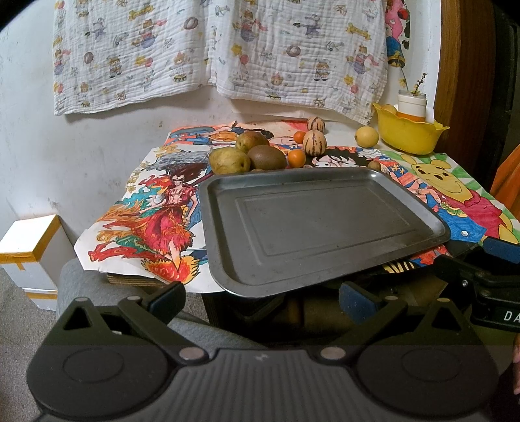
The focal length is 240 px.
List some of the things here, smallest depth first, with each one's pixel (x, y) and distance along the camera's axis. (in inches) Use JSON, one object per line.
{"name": "gray metal tray", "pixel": [267, 233], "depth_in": 10.3}
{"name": "colorful anime poster", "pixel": [155, 229], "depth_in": 10.9}
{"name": "small orange fruit", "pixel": [296, 158], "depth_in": 16.0}
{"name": "round yellow fruit", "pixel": [314, 144], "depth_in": 17.6}
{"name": "white jar", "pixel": [412, 106], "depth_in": 18.4}
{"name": "yellow plastic bowl", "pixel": [403, 134], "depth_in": 19.5}
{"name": "round yellow fruit", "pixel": [365, 137], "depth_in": 20.4}
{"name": "small orange fruit", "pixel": [298, 136], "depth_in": 20.6}
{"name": "round yellow fruit", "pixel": [315, 123], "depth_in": 23.1}

